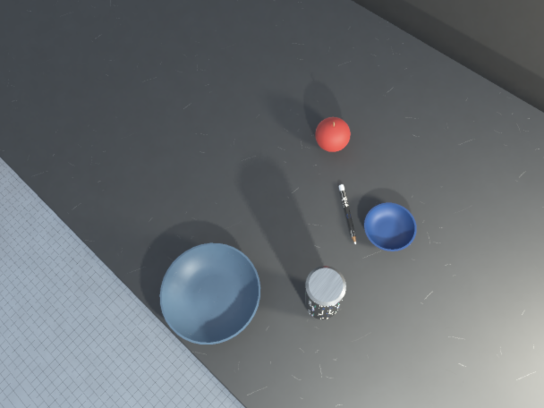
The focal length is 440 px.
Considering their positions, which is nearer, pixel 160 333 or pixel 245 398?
pixel 245 398

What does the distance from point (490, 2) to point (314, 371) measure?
30.43 inches

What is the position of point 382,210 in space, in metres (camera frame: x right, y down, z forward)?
(0.185, 0.011, 0.740)

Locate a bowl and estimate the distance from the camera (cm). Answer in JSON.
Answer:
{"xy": [209, 293], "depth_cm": 71.4}

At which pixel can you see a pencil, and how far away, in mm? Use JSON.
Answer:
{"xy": [347, 213], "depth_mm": 747}

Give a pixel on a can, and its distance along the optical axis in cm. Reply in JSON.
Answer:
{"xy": [324, 292], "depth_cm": 57.4}

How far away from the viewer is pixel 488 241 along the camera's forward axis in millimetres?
721

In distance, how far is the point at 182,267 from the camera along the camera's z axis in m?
0.71

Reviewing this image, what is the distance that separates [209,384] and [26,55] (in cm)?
116.1

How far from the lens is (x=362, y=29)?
907 mm

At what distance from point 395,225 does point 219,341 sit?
0.34m

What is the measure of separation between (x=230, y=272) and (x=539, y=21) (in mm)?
737

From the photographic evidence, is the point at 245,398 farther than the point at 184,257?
No

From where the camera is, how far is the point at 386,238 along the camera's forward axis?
0.73m

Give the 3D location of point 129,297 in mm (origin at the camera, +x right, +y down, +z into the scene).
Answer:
(-541, 355, 1681)

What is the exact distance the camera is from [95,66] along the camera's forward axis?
914 mm

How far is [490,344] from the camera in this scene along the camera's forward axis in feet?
2.17

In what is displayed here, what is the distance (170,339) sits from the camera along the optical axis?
1612 millimetres

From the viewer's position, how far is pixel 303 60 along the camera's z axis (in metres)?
0.89
